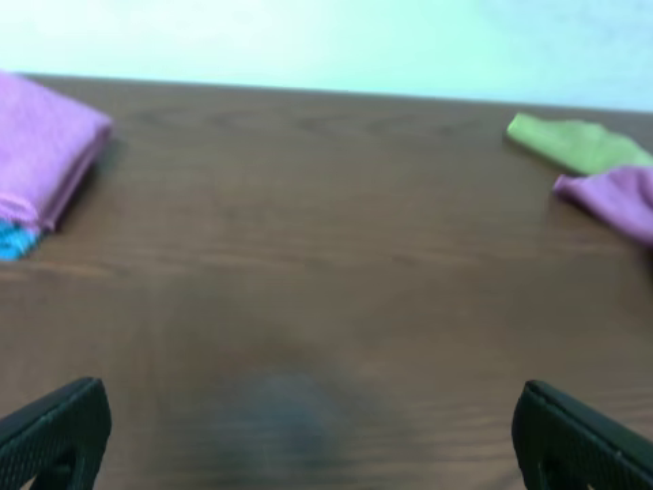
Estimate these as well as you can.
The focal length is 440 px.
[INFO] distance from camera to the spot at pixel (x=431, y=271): 16.3 in
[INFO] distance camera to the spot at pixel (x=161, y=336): 12.3 in
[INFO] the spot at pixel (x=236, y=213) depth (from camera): 16.7 in
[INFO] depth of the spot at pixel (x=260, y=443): 10.8 in
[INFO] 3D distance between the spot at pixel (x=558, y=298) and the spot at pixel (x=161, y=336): 13.8 in
